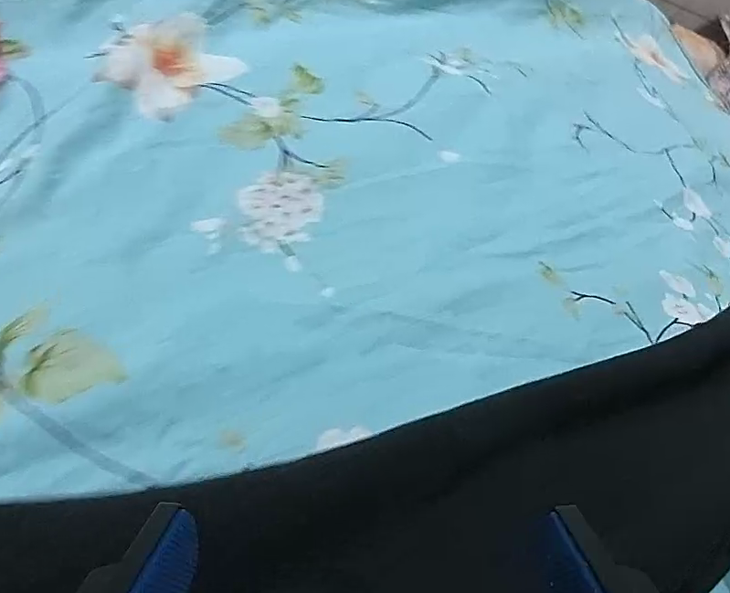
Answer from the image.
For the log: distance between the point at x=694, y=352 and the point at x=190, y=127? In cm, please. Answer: 29.4 centimeters
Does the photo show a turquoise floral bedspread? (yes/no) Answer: yes
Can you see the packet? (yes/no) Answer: no
